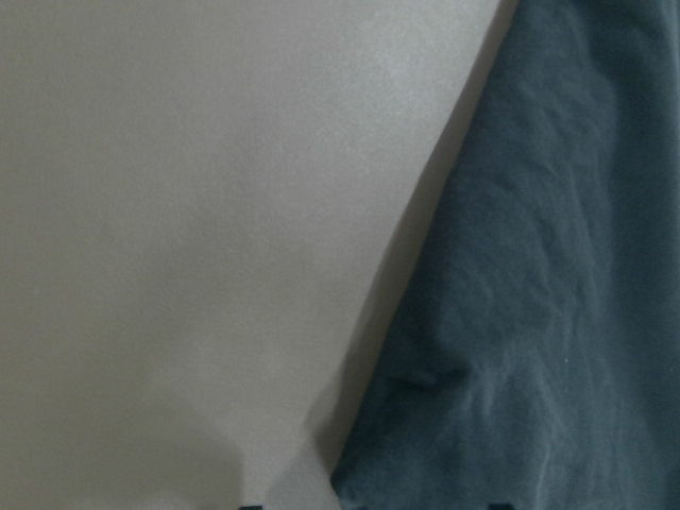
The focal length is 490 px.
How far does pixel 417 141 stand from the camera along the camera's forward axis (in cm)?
17.7

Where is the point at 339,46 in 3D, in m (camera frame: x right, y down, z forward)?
(0.000, -0.068, 0.159)

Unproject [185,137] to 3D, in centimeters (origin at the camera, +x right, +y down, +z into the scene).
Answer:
(-4.3, -3.3, 13.6)

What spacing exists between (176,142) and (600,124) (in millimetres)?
166

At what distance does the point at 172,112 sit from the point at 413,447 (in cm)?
12.9

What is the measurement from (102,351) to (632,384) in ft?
0.752

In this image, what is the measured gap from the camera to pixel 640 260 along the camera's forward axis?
0.723 feet

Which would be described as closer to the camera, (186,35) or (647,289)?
(186,35)

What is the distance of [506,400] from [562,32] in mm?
145

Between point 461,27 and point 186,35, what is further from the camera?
point 461,27

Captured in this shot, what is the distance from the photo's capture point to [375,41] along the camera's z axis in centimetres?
16.6

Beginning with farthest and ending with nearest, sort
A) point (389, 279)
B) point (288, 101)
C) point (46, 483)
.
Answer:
point (389, 279) → point (288, 101) → point (46, 483)

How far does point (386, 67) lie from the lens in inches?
6.63

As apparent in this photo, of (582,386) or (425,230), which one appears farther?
(582,386)

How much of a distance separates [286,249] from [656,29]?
0.177 meters

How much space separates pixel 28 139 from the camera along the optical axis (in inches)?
4.63

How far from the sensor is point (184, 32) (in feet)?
0.441

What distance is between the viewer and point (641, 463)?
24.3 centimetres

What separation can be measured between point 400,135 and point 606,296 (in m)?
0.123

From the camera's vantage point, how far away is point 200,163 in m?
0.139

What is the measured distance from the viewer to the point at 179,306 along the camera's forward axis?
0.455ft

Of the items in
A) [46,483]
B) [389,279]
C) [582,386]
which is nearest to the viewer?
[46,483]

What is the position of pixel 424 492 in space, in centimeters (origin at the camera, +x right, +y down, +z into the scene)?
(2.9, 8.0, 16.9)
